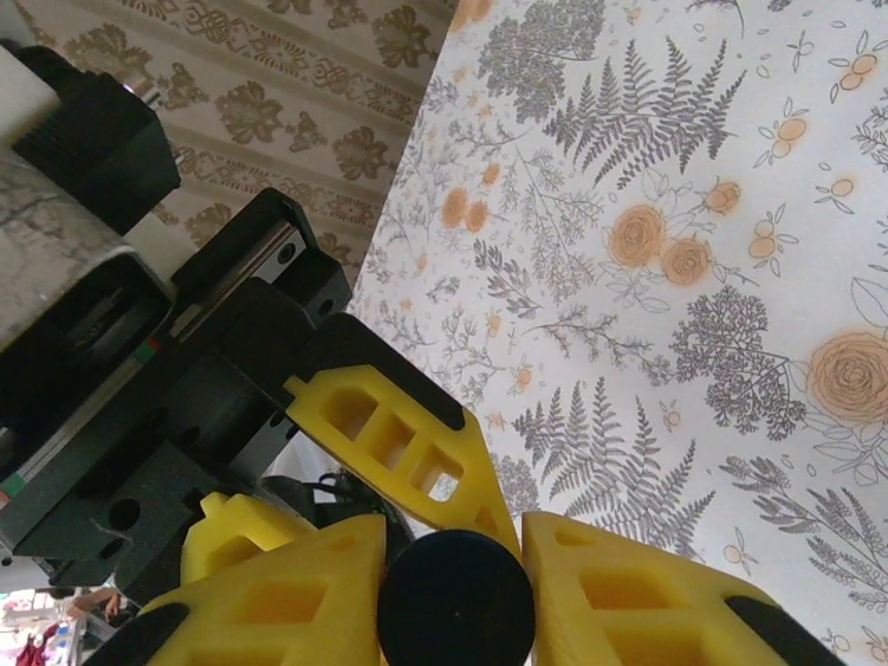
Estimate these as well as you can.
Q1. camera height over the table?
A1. About 0.285 meters.

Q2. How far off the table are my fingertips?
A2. About 0.225 meters.

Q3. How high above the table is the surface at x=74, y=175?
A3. About 0.287 meters.

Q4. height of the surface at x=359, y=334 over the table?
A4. About 0.231 meters.

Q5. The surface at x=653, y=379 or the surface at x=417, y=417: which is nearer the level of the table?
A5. The surface at x=653, y=379.

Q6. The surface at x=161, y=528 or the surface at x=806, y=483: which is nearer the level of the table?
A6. The surface at x=806, y=483.

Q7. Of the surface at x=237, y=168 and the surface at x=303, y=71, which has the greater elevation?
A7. The surface at x=237, y=168.

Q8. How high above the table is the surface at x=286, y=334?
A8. About 0.245 meters.

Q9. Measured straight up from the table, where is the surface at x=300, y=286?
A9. About 0.234 meters.

